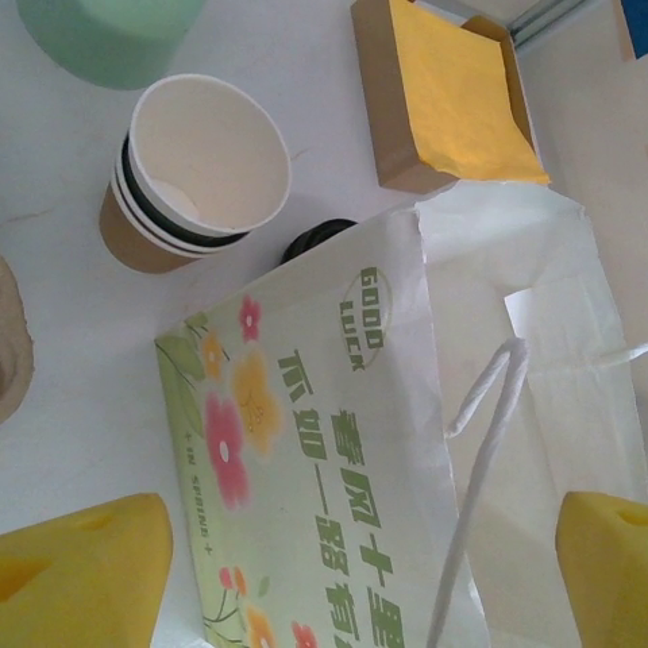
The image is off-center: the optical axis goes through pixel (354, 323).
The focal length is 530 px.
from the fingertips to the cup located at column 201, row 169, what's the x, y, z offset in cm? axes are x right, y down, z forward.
(-10.2, -13.6, 25.4)

